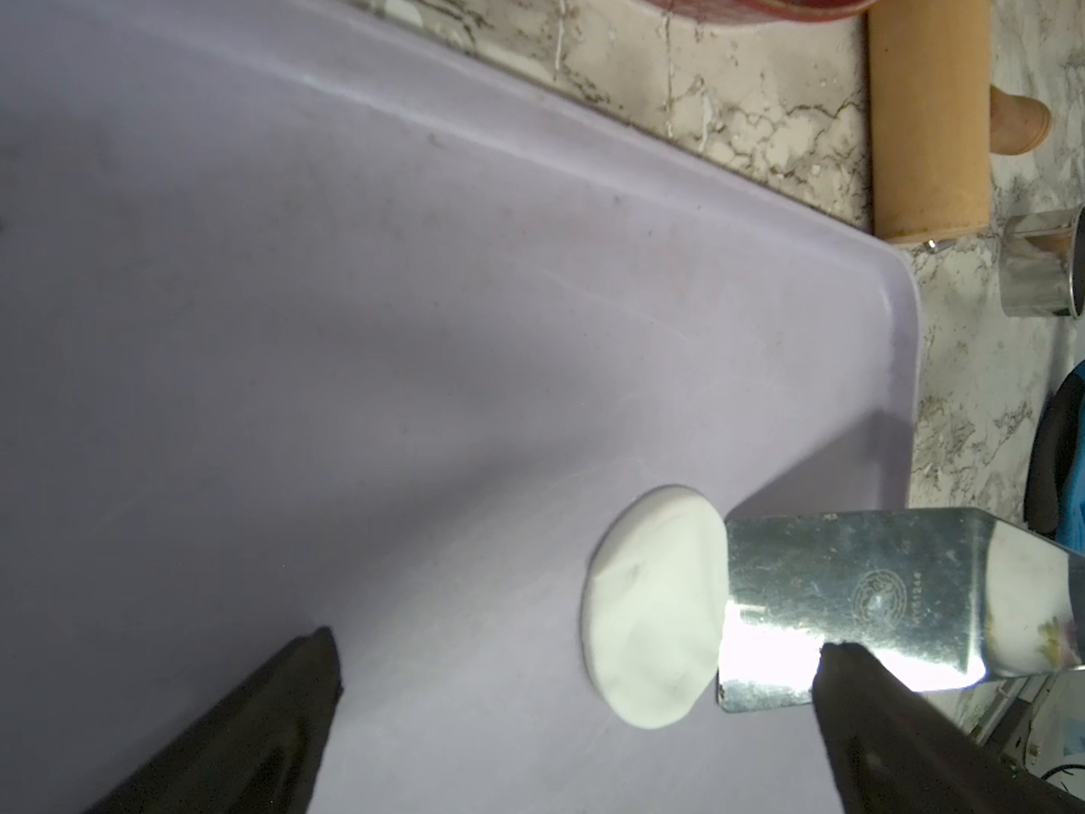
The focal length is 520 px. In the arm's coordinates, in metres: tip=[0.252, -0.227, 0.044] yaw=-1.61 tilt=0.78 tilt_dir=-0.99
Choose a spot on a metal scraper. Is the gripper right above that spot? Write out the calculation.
Metal scraper: at (958, 595)
Spot straight below the gripper: (488, 601)
Error right in the image: about 0.131 m
Error up in the image: about -0.017 m
Image right, in the arm's axes = (cos(yaw), sin(yaw)) = (cos(-1.61), sin(-1.61)) = (-0.039, -0.999)
Image up, in the arm's axes = (-sin(yaw), cos(yaw)) = (0.999, -0.039)
Move = error right * image right + error up * image up = 0.131 * (-0.039, -0.999) + (-0.017) * (0.999, -0.039) = (-0.022, -0.130) m
New position = tip + move = (0.252, -0.227) + (-0.022, -0.130) = (0.230, -0.357) m
Distance to move = sqrt((-0.022)^2 + (-0.130)^2) = 0.132 m
Lined up (within 0.02 m)? 0.132 >= 0.02, so no
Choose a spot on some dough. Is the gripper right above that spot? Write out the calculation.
Dough: at (655, 598)
Spot straight below the gripper: (488, 601)
Error right in the image: about 0.056 m
Error up in the image: about -0.015 m
Image right, in the arm's axes = (cos(yaw), sin(yaw)) = (cos(-1.61), sin(-1.61)) = (-0.039, -0.999)
Image up, in the arm's axes = (-sin(yaw), cos(yaw)) = (0.999, -0.039)
Move = error right * image right + error up * image up = 0.056 * (-0.039, -0.999) + (-0.015) * (0.999, -0.039) = (-0.017, -0.055) m
New position = tip + move = (0.252, -0.227) + (-0.017, -0.055) = (0.235, -0.282) m
Distance to move = sqrt((-0.017)^2 + (-0.055)^2) = 0.058 m
Lined up (within 0.02 m)? 0.058 >= 0.02, so no
